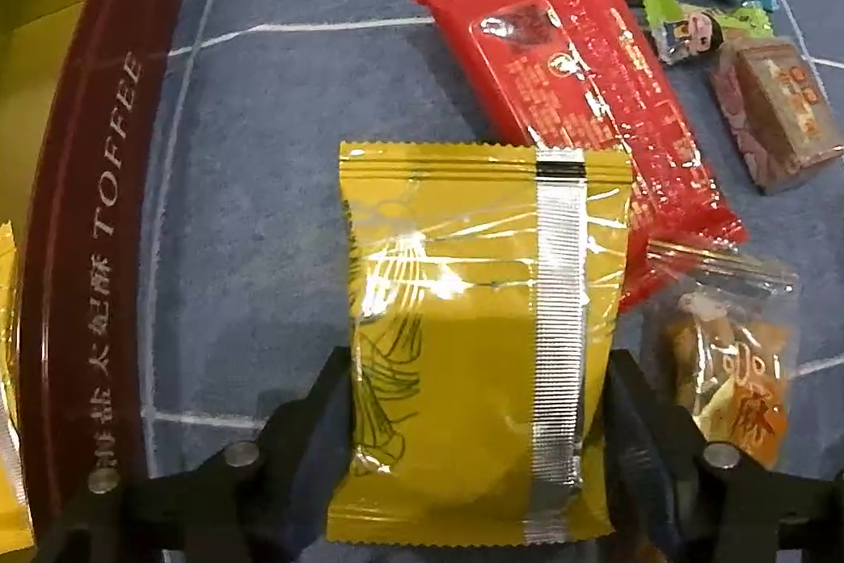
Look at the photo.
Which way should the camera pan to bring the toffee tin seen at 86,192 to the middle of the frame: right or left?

Left.

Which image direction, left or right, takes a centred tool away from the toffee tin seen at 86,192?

Right.

